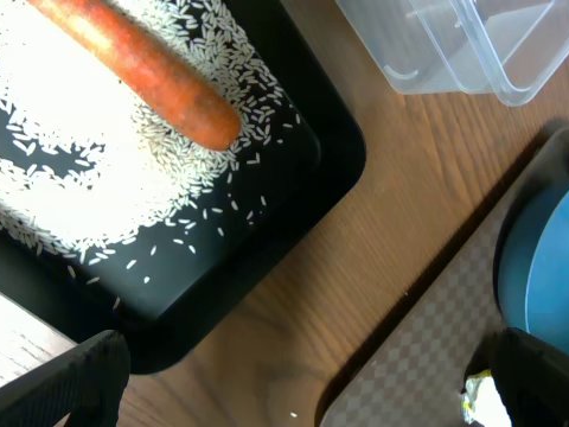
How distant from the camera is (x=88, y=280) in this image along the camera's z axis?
8.61 inches

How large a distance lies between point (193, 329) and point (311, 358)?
117mm

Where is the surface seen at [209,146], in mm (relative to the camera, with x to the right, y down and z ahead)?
(-40, -36, 211)

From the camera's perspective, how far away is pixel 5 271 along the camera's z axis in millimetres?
184

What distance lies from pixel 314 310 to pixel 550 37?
23.8 cm

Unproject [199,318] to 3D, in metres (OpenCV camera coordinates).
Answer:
(-0.047, 0.059, 0.221)

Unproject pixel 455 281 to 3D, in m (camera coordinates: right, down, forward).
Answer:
(0.155, 0.062, 0.338)

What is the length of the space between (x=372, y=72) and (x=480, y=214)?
0.17 m

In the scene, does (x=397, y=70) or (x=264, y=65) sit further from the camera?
(x=397, y=70)

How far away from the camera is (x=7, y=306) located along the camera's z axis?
210 millimetres

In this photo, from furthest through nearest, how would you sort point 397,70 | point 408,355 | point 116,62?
point 408,355 > point 397,70 > point 116,62

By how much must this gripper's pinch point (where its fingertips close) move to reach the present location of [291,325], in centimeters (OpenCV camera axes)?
(0.0, 4.8, 18.7)

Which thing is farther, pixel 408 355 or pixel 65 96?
pixel 408 355

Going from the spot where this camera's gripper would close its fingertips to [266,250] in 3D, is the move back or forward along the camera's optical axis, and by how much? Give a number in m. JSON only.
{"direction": "forward", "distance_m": 0.139}

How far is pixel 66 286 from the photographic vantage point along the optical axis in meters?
0.21

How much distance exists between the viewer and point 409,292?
32.7cm

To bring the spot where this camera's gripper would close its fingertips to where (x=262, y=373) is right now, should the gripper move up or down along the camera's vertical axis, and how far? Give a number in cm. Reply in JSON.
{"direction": "down", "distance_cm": 8.1}

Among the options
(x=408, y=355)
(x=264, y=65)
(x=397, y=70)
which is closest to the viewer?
(x=264, y=65)

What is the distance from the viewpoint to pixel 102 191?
214 mm

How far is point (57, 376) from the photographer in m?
0.07

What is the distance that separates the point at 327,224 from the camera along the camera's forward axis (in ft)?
0.92

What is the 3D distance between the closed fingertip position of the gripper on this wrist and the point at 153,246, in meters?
0.16

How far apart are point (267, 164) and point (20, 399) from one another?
0.20 meters

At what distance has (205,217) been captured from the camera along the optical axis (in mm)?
239

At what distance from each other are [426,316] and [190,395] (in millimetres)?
202

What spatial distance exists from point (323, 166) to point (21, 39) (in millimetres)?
174

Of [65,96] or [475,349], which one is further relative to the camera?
[475,349]
